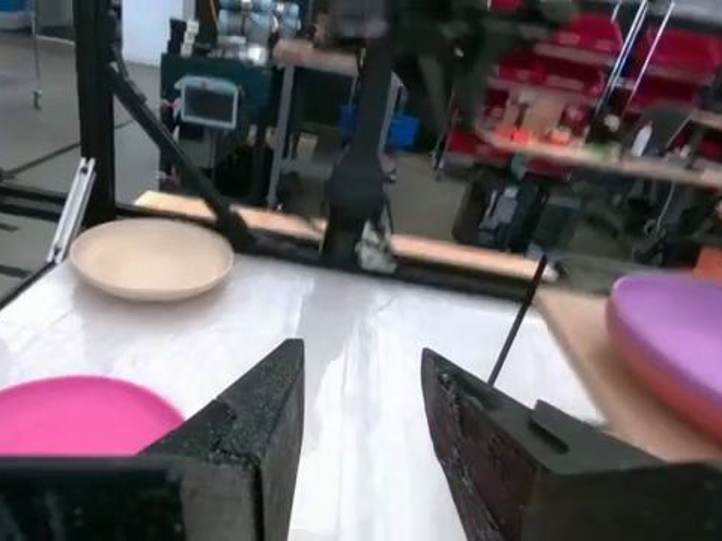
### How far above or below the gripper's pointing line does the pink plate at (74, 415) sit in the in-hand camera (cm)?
down 18.4 cm

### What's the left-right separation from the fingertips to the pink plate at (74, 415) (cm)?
left 19.6 cm

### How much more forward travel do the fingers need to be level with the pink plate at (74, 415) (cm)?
about 22.2 cm

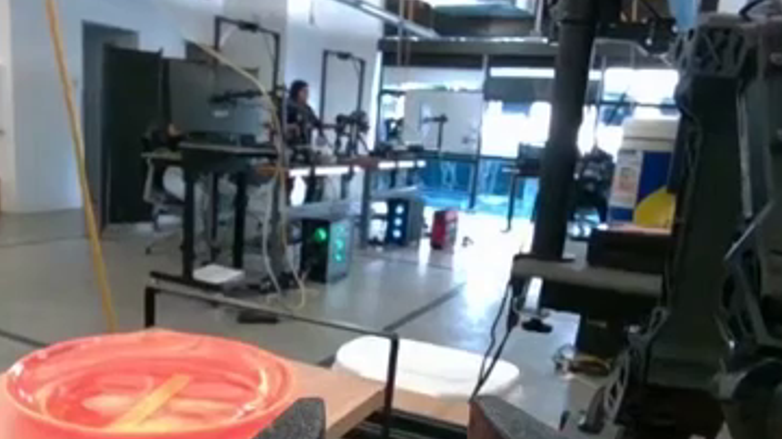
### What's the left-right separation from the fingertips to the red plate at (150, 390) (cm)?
left 12.0 cm

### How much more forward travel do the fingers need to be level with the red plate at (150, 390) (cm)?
about 28.0 cm

